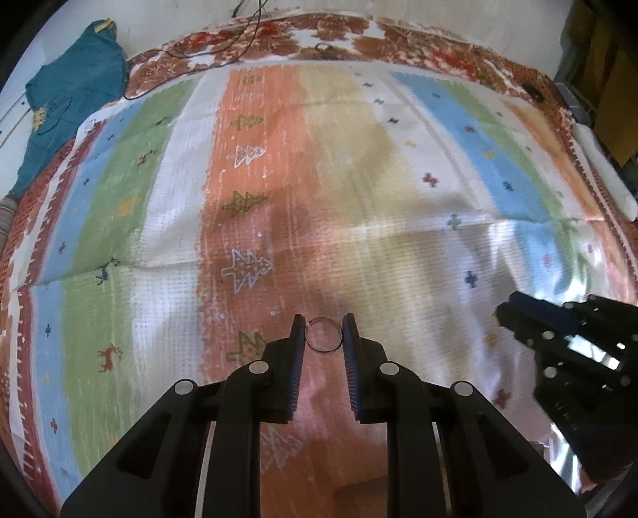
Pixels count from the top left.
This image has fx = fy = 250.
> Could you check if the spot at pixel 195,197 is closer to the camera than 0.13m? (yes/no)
no
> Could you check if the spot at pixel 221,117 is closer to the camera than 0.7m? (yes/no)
yes
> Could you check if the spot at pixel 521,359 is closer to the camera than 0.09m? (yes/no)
no
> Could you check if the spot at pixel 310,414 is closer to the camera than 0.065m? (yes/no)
no
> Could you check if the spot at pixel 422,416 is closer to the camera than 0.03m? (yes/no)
no
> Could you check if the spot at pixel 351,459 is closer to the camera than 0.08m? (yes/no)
no
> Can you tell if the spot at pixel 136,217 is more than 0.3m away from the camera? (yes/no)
no
